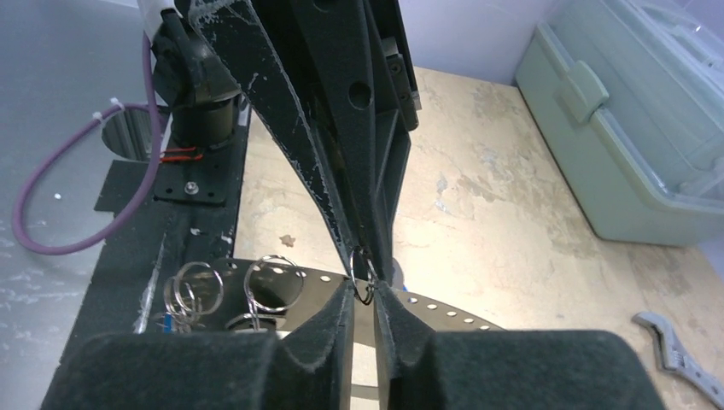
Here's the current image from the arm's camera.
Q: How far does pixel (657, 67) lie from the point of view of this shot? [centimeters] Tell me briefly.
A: The range from the camera to pixel (657, 67) is 46.9 cm.
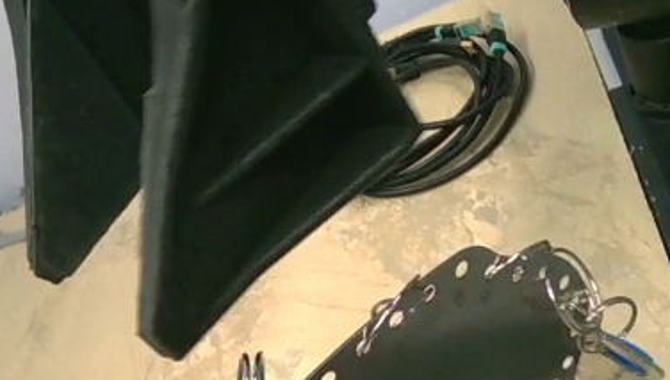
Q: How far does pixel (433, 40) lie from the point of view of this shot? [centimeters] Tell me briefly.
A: The range from the camera to pixel (433, 40) is 65.9 cm.
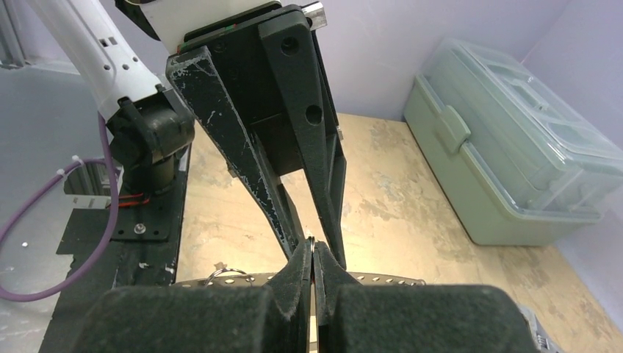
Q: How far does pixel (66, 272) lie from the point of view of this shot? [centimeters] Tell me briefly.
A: The range from the camera to pixel (66, 272) is 35.1 cm.
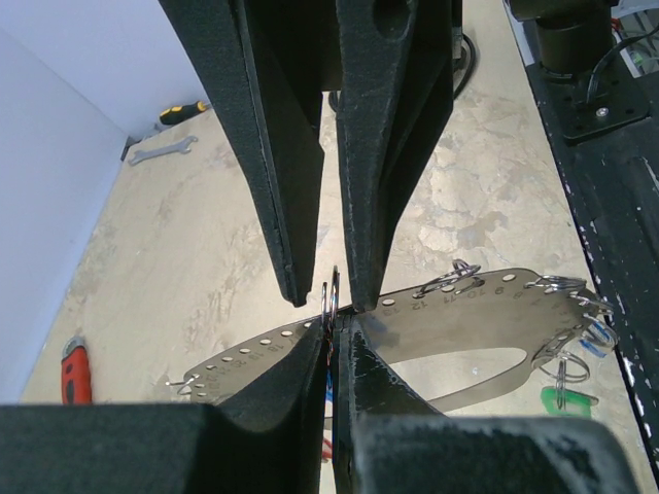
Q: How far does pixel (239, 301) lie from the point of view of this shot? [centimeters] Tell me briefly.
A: The range from the camera to pixel (239, 301) is 49.8 cm.
